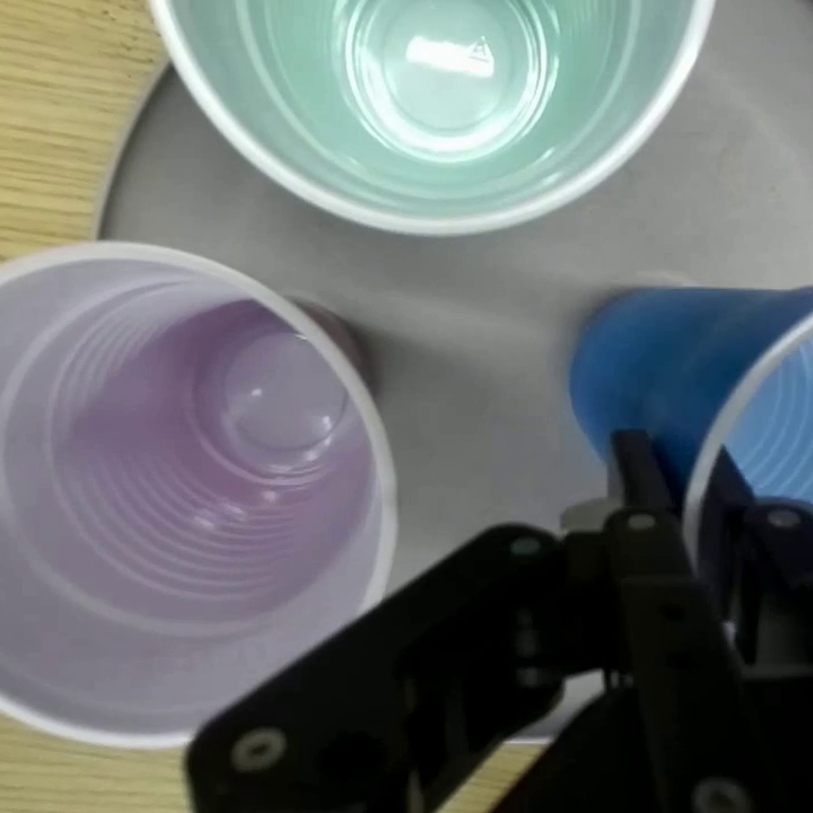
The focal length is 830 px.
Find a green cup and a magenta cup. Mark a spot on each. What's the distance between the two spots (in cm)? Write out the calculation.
Green cup: at (437, 114), depth ≈ 25.0 cm
Magenta cup: at (127, 475), depth ≈ 22.0 cm
Difference in the image plane ≈ 13.3 cm
Depth difference = 25.0 - 22.0 = 3.0 cm
Straight-line distance = √(difference in the image plane² + depth difference²) = √(13.3² + 3.0²) = 13.6 cm
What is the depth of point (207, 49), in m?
0.137
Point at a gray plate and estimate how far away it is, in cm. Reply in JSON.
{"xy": [774, 195], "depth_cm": 26.7}
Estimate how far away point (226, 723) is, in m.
0.088
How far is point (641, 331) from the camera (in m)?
0.211
